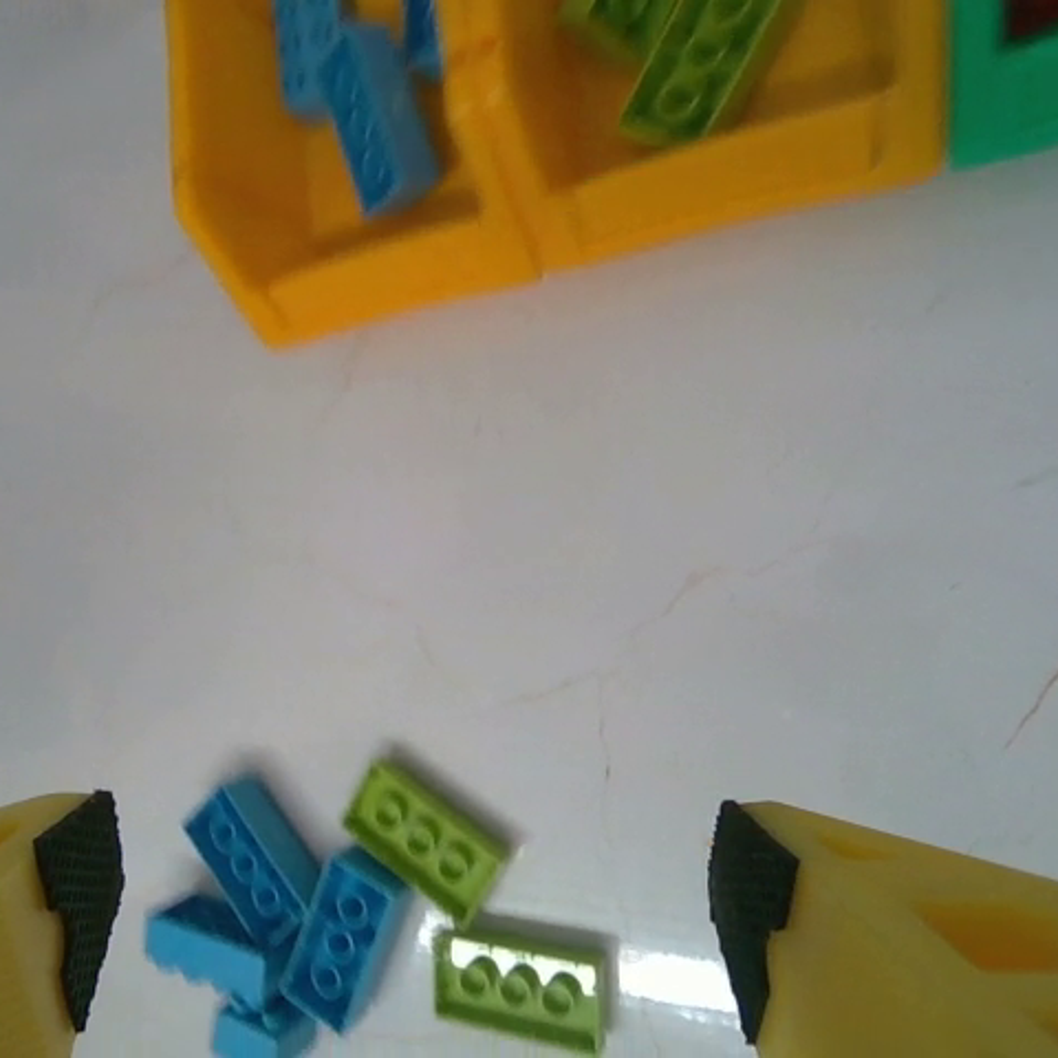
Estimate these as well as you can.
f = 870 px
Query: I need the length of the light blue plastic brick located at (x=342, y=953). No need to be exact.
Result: It's about 7 cm long.
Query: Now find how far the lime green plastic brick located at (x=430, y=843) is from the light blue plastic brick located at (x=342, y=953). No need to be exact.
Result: roughly 6 cm
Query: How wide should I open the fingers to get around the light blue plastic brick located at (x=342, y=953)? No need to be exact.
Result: About 3 cm.
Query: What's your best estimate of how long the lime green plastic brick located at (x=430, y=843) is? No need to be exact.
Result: It's about 6 cm long.
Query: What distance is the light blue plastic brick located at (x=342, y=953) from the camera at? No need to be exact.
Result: Approximately 34 cm.
